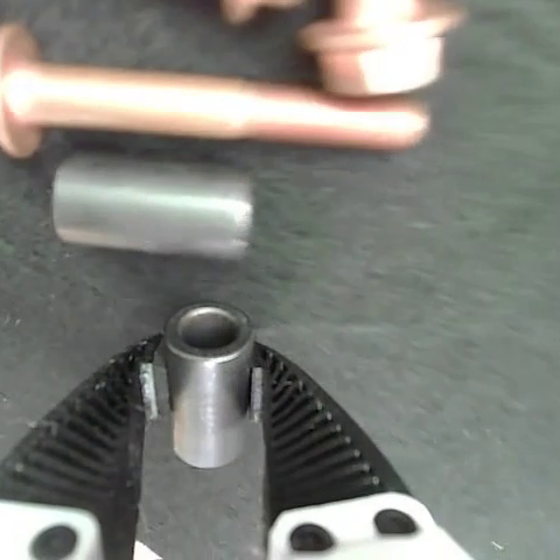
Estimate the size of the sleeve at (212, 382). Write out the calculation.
Actual size ≈ 4.0 cm
Edges: (197, 305), (228, 463)
Size in pixels = sqrt((228 - 197)^2 + (463 - 305)^2) = 161 px
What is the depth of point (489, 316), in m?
0.122
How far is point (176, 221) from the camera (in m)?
0.107
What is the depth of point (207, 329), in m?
0.130
